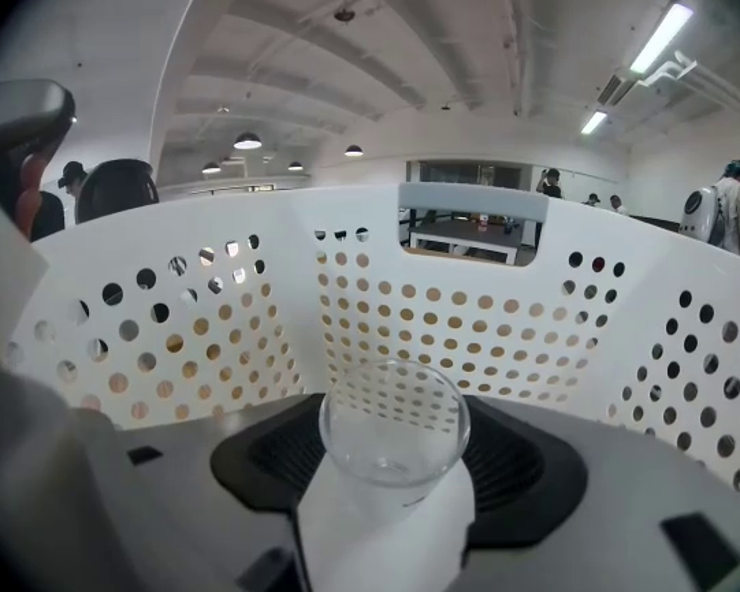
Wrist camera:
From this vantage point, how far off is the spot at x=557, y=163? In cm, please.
350.4 centimeters
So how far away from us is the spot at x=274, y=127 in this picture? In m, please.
4.898 meters
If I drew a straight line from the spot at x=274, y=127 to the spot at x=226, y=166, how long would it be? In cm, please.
193.4 centimeters
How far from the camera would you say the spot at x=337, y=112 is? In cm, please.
488.4 centimeters
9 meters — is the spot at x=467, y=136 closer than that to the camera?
yes
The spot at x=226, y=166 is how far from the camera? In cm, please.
529.6 centimeters
